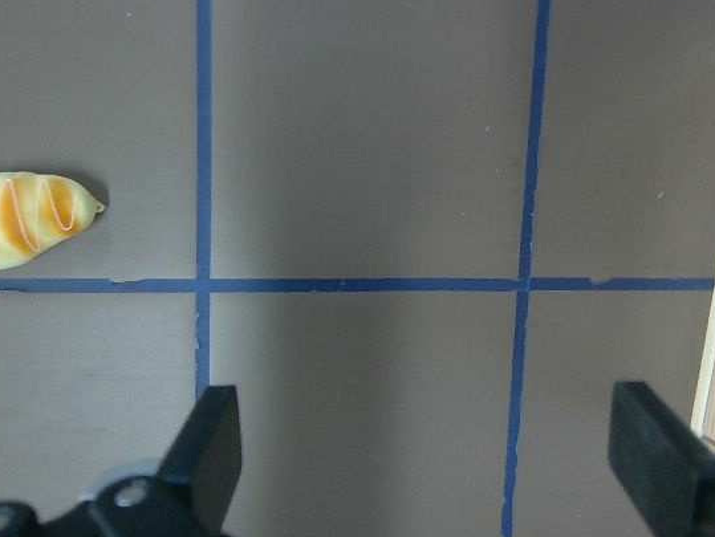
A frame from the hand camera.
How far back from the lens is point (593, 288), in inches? Estimated at 18.6 in.
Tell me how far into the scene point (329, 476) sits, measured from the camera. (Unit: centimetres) About 47.7 cm from the camera.
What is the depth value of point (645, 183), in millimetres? 463 mm, roughly.
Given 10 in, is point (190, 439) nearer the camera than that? yes
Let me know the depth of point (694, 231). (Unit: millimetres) 474 mm from the camera.
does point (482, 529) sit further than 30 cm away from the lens yes
